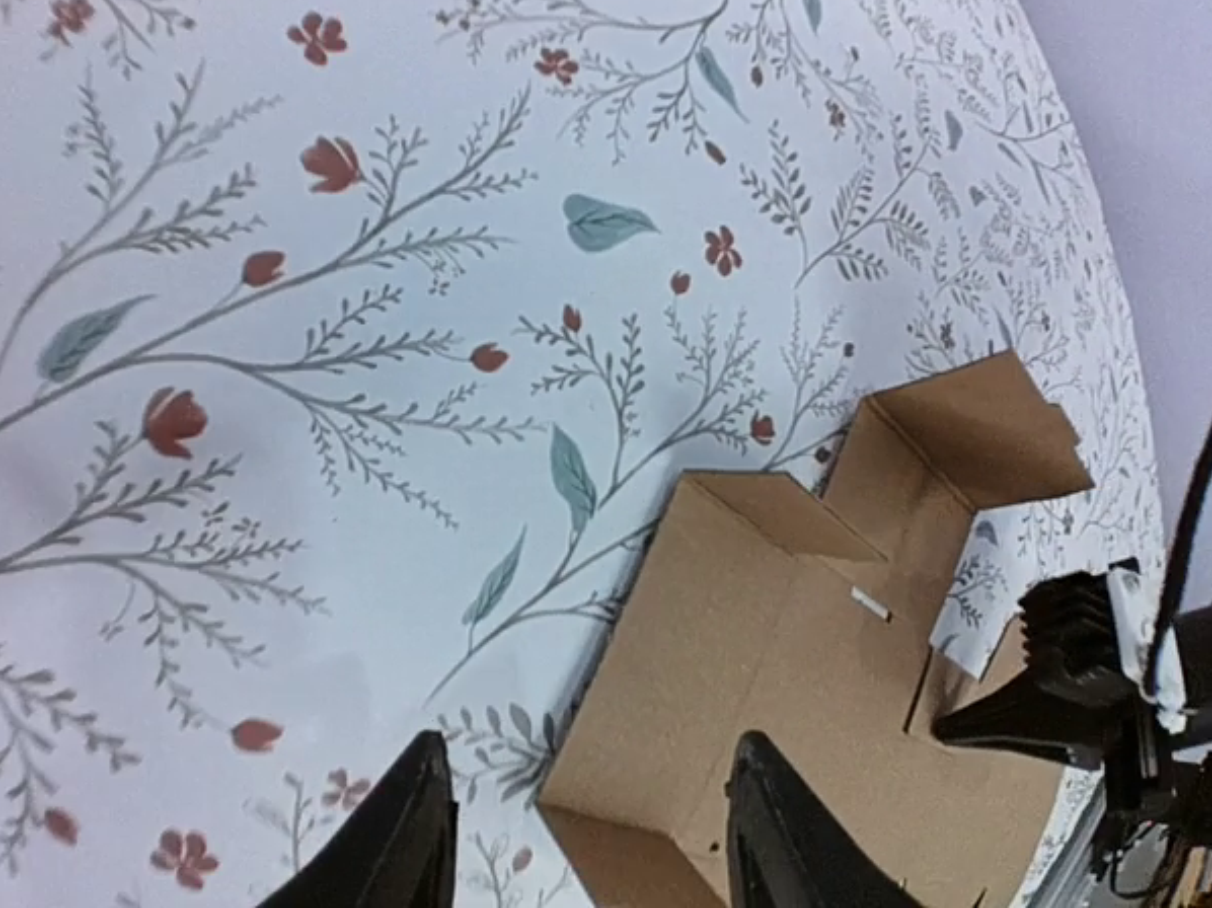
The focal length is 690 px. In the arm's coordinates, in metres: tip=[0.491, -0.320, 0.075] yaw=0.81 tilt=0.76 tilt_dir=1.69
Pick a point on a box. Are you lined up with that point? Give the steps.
Box: at (783, 609)
Spot straight below the gripper: (425, 658)
Gap right in the picture: about 0.123 m
Gap up in the picture: about 0.003 m
Picture right, in the arm's axes = (cos(yaw), sin(yaw)) = (cos(0.81), sin(0.81)) = (0.689, 0.724)
Picture up, in the arm's axes = (-sin(yaw), cos(yaw)) = (-0.724, 0.689)
Move = gap right * picture right + gap up * picture up = 0.123 * (0.689, 0.724) + 0.003 * (-0.724, 0.689) = (0.083, 0.091) m
Target = tip + move = (0.491, -0.320) + (0.083, 0.091) = (0.574, -0.229) m
Length of the move = sqrt(0.083^2 + 0.091^2) = 0.123 m
Lined up (within 0.02 m)? 0.123 >= 0.02, so no
